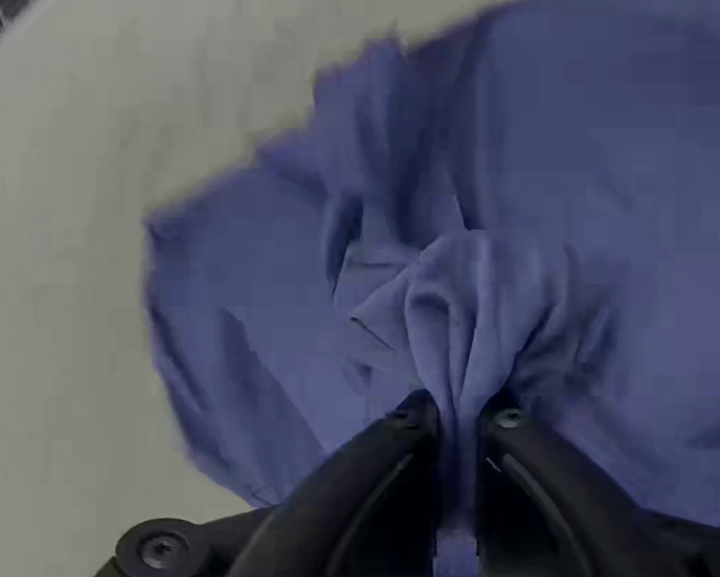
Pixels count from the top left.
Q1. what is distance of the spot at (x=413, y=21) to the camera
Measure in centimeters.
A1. 25.1 centimeters

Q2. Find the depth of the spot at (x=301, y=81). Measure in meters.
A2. 0.263 meters

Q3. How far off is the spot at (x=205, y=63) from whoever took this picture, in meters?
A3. 0.304 meters

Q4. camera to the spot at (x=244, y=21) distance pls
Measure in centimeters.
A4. 30.8 centimeters

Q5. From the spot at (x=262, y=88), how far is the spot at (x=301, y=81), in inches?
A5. 1.3 inches

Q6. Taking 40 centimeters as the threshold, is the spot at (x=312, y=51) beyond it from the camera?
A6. No

